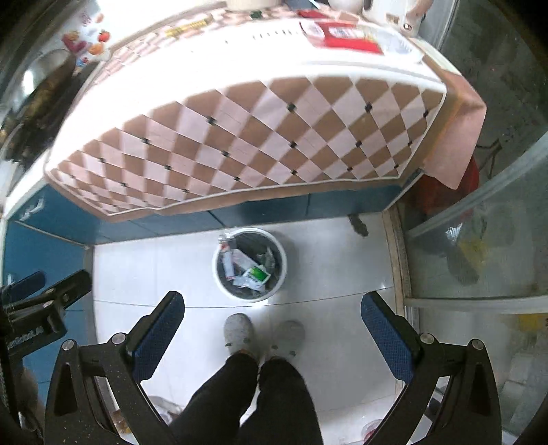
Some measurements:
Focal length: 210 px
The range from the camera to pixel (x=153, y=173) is 35.7 cm.
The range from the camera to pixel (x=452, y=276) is 52.7 cm.
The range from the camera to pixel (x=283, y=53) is 21.9 cm.
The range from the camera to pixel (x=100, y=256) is 104.0 cm.
